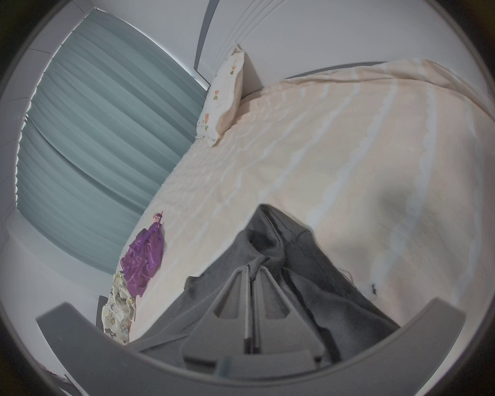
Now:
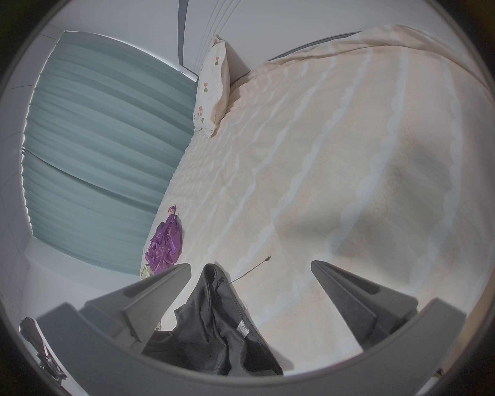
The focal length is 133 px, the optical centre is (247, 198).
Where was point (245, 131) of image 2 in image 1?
[252, 146]
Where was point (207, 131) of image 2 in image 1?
[209, 140]
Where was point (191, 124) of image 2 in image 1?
[193, 131]
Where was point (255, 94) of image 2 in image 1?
[267, 110]
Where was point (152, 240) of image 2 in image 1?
[131, 246]
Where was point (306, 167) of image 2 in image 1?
[329, 198]
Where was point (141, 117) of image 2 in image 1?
[145, 114]
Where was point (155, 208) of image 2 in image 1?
[142, 210]
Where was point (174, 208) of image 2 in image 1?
[160, 215]
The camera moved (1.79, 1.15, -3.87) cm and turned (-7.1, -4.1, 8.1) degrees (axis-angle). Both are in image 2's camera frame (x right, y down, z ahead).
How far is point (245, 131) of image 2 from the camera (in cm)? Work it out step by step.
In image 1: (252, 146)
Lens distortion: small
Corrected for the turn = (252, 146) rotated by (7.1, 4.1, -8.1) degrees = (253, 125)
Disparity in x = 253 - 245 = 8 px, too small to triangulate
Depth ~ 31.3 cm
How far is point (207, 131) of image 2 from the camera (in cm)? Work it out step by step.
In image 1: (209, 140)
Lens distortion: too large to triangulate
Depth ~ 55.5 cm
